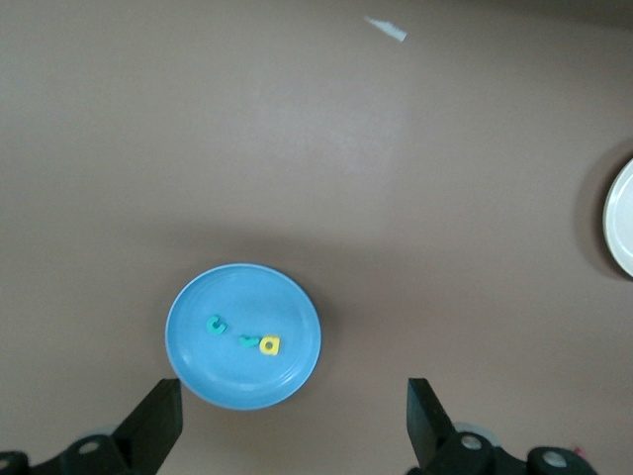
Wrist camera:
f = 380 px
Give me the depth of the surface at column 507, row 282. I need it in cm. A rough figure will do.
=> Roughly 52 cm
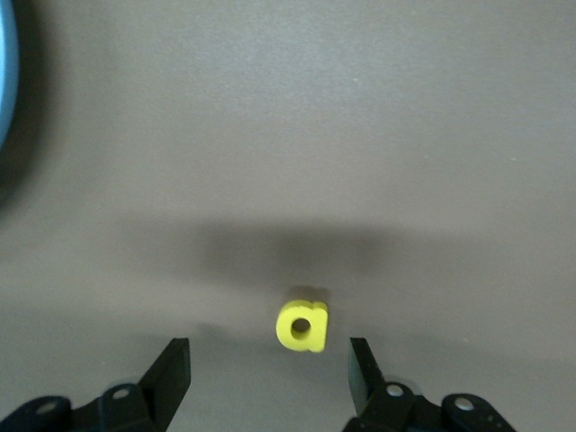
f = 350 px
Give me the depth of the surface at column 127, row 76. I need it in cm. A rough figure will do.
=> Roughly 16 cm
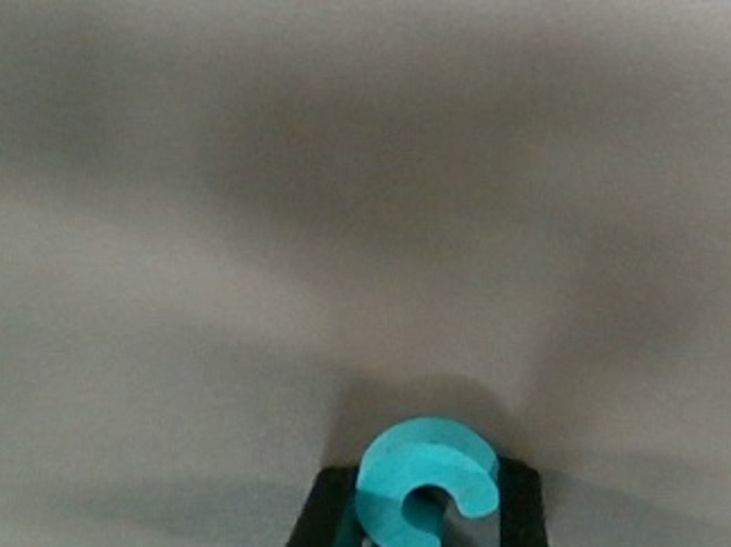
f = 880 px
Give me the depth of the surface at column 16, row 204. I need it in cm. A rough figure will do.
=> Roughly 15 cm
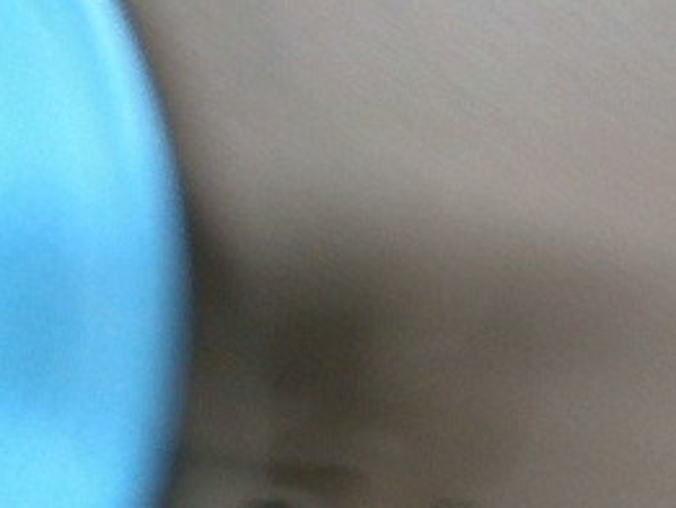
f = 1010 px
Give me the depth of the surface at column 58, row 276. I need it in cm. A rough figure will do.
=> Roughly 17 cm
